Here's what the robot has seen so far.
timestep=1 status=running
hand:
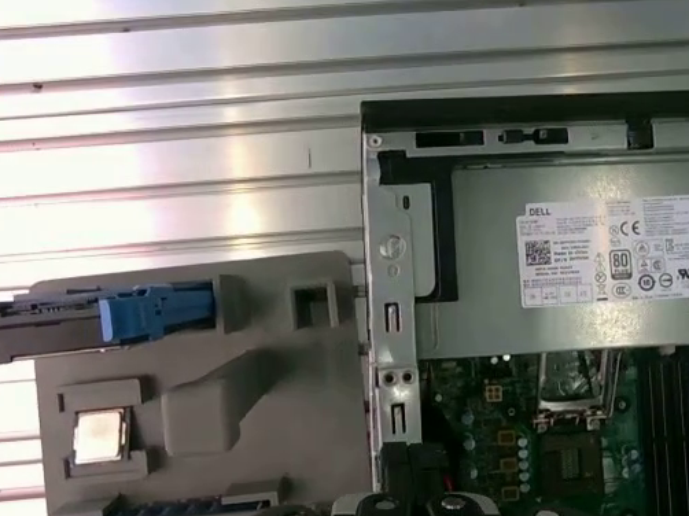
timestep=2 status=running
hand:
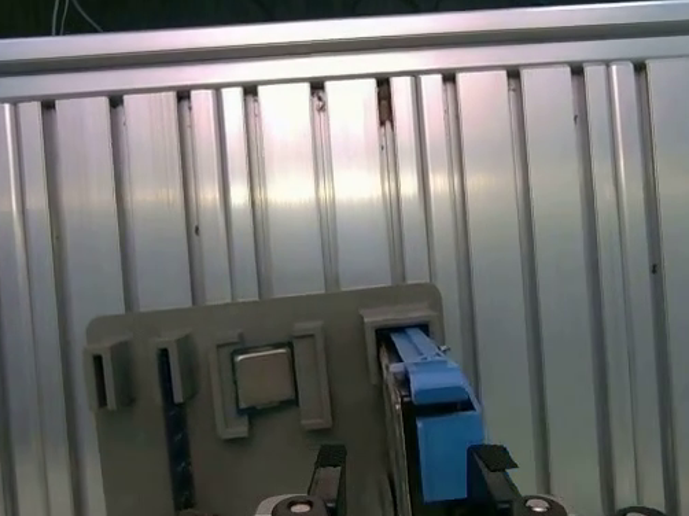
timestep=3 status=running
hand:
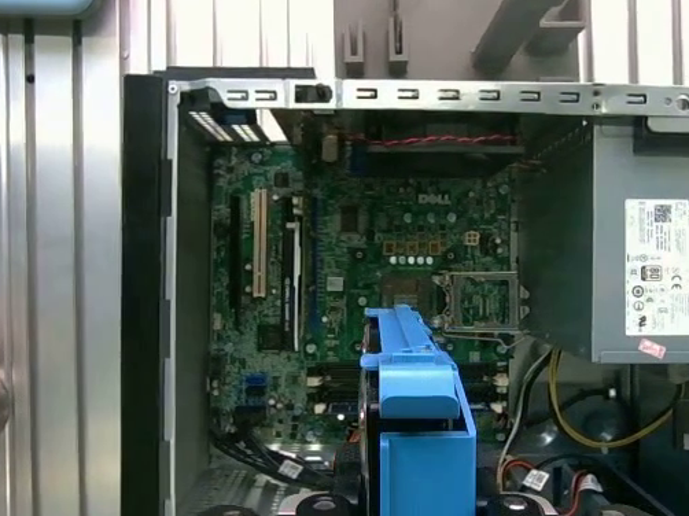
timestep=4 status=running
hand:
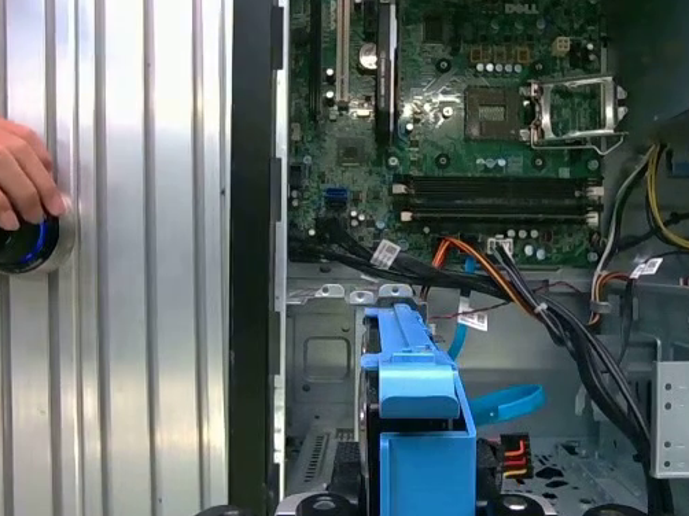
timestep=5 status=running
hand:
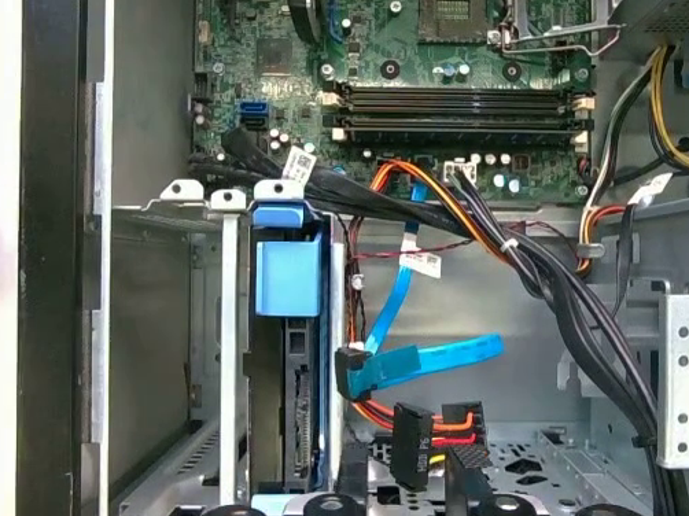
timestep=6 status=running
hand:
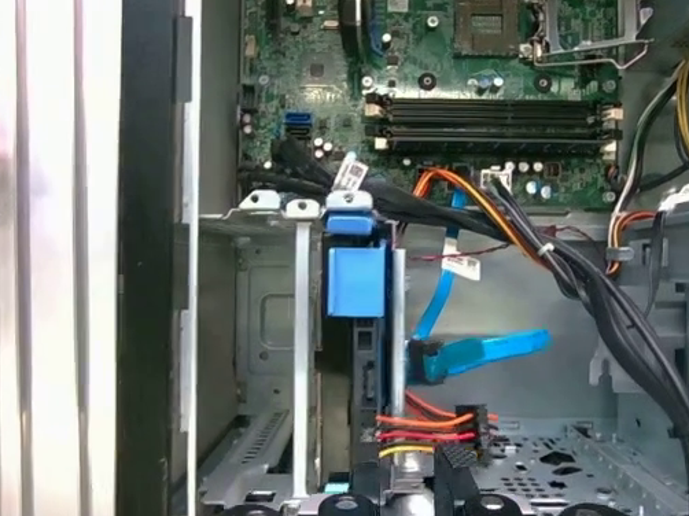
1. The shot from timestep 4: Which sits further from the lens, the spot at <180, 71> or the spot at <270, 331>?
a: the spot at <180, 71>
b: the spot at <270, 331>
a
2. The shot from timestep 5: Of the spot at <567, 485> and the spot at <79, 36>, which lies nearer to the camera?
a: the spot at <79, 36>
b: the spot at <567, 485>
a
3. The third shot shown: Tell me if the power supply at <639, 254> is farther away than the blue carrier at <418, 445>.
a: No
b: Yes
b
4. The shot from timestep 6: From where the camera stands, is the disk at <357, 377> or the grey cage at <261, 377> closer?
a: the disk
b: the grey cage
a
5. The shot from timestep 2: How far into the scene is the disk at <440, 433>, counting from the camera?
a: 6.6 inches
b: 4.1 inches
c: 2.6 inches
a
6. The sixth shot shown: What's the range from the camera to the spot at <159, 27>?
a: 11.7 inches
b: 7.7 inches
b
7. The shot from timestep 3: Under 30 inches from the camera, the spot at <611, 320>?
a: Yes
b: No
a
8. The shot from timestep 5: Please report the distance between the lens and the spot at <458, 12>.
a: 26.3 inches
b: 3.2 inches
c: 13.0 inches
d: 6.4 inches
c
